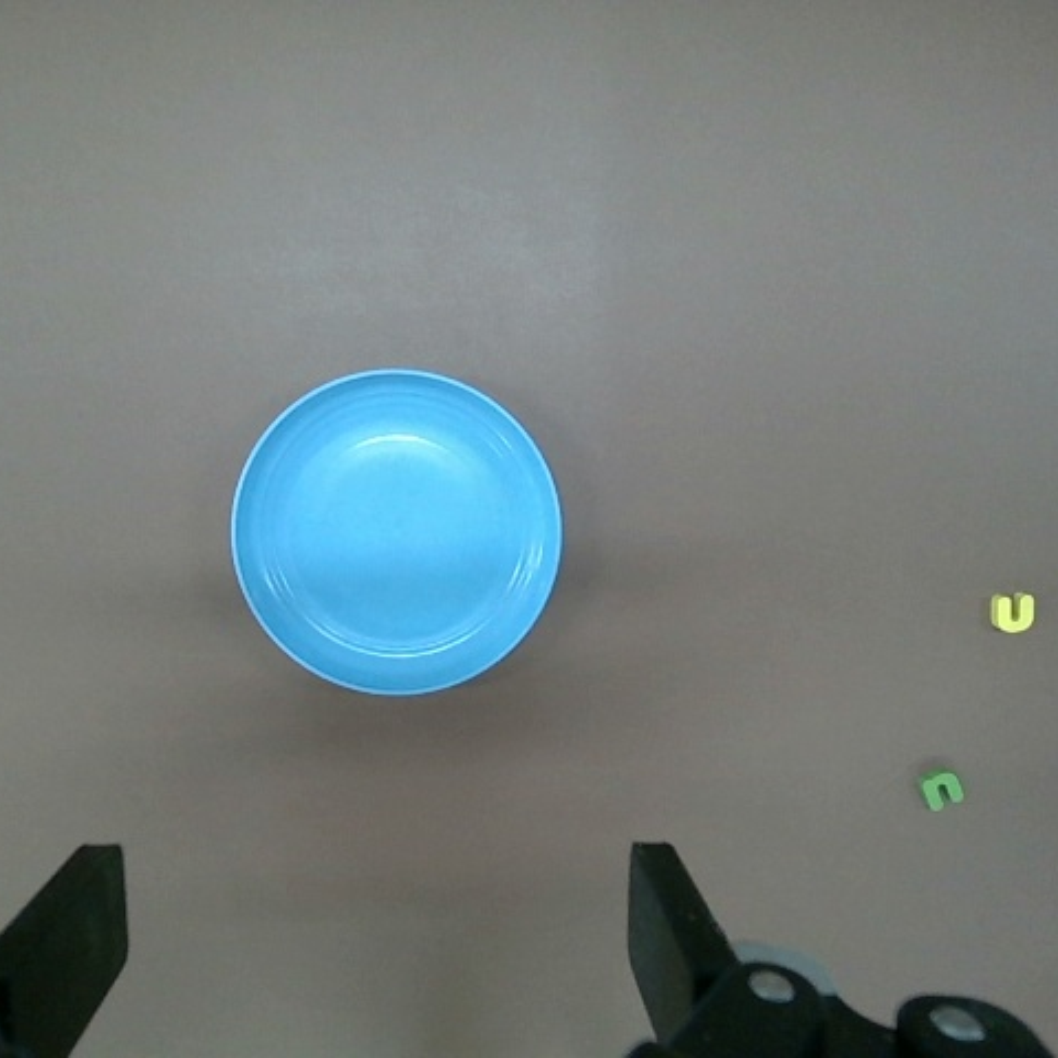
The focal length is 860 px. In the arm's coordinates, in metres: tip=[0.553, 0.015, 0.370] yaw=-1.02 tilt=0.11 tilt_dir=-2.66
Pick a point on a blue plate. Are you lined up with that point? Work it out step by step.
Blue plate: at (395, 512)
Where the gripper would land: (422, 524)
Error right in the image ≈ -0.016 m
Error up in the image ≈ 0.008 m
Image right, in the arm's axes = (cos(yaw), sin(yaw)) = (cos(-1.02), sin(-1.02)) = (0.523, -0.852)
Image up, in the arm's axes = (-sin(yaw), cos(yaw)) = (0.852, 0.523)
Move = error right * image right + error up * image up = -0.016 * (0.523, -0.852) + 0.008 * (0.852, 0.523) = (-0.002, 0.018) m
Target = tip + move = (0.553, 0.015) + (-0.002, 0.018) = (0.551, 0.033) m
Distance to move = sqrt((-0.002)^2 + 0.018^2) = 0.018 m
Lined up (within 0.02 m)? 0.018 < 0.02, so yes
